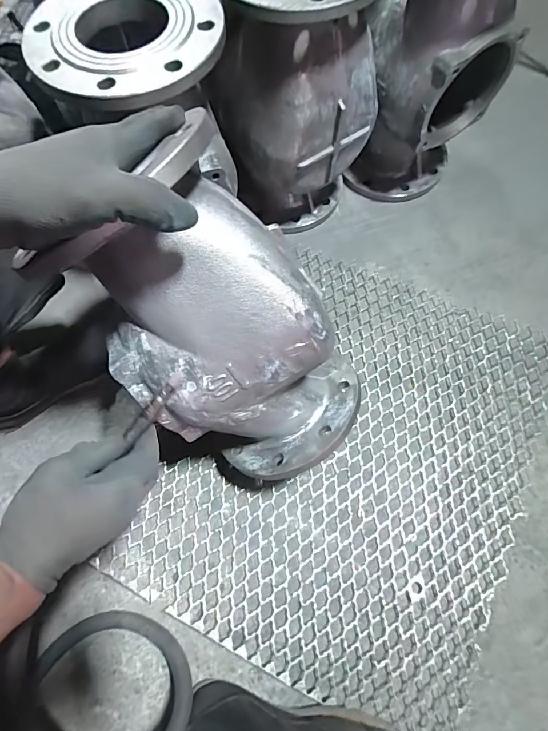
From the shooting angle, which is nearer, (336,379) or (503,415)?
(336,379)

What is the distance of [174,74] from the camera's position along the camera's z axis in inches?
15.43

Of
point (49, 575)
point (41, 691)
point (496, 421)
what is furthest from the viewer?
point (496, 421)

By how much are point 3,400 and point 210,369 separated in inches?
14.48

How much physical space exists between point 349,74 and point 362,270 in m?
0.301

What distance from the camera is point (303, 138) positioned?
56.4 cm

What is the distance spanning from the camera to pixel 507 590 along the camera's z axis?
1.905 feet

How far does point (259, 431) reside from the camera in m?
0.493

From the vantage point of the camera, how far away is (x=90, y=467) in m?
0.331

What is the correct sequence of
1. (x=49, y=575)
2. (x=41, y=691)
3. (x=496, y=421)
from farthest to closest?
1. (x=496, y=421)
2. (x=41, y=691)
3. (x=49, y=575)

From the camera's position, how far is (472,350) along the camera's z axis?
68.5cm

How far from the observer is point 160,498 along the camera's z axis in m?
0.590

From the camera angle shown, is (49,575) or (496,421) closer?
(49,575)

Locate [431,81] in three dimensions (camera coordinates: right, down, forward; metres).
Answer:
(0.214, -0.394, 0.573)

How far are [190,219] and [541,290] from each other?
687mm

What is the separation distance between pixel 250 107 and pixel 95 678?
2.655 ft

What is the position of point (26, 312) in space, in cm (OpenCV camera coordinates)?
(-33.3, -7.0, 50.4)

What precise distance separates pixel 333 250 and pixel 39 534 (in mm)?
640

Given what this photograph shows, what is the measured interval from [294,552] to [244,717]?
0.621 ft

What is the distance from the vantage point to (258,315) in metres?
0.367

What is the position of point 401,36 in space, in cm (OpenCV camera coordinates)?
(17.4, -46.3, 57.7)

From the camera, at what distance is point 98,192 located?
23.9 centimetres
